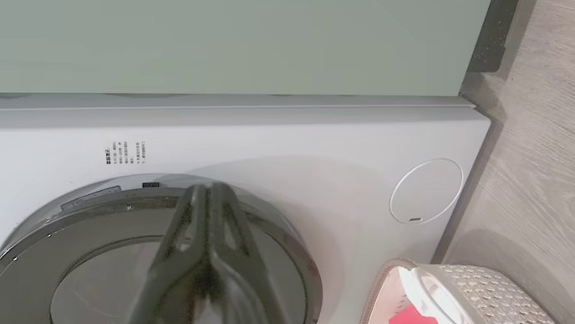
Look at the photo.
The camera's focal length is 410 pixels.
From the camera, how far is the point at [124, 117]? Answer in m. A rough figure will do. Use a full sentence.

The distance between the lens and the point at [124, 117] is 0.47 meters.

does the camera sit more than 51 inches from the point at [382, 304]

Nope

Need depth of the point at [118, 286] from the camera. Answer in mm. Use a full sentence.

From the viewpoint of this photo, the point at [118, 286] is 582 millimeters away.

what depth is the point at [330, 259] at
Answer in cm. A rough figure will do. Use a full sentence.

From where the picture was taken, the point at [330, 259] is about 68 centimeters away.

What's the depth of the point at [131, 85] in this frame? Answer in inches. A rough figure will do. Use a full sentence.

The distance from the camera to the point at [131, 85] is 18 inches.

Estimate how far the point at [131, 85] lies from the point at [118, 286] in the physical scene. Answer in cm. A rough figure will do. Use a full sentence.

Measured point to point, the point at [118, 286] and the point at [131, 85] are 31 centimeters apart.

